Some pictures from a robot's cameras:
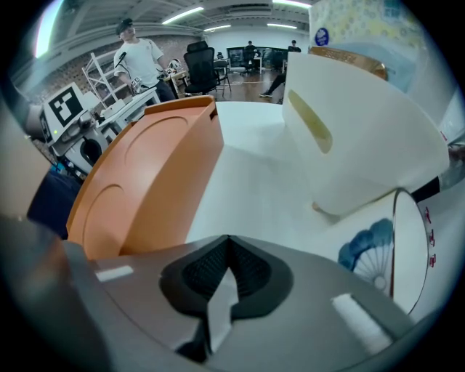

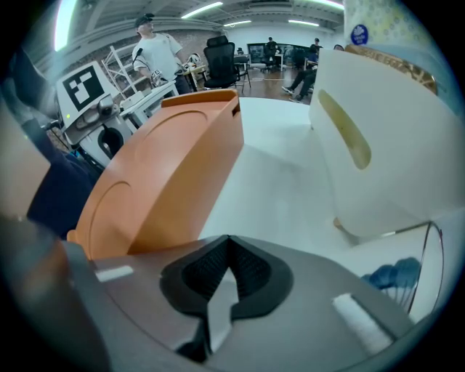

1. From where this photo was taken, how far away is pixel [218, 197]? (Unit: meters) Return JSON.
{"result_m": 0.17}
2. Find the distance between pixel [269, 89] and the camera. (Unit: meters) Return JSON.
{"result_m": 1.97}
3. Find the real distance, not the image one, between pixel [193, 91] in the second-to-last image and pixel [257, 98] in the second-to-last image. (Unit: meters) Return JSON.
{"result_m": 1.33}
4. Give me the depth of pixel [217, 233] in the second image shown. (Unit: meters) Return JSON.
{"result_m": 0.15}
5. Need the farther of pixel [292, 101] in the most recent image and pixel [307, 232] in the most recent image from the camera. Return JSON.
{"result": "pixel [292, 101] in the most recent image"}
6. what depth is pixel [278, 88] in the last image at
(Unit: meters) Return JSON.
{"result_m": 1.95}
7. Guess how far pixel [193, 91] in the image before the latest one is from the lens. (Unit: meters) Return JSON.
{"result_m": 1.35}
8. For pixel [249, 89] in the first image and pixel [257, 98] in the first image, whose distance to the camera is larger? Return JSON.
{"result": "pixel [249, 89] in the first image"}
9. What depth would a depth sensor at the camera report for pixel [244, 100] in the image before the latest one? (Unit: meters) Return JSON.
{"result_m": 1.93}
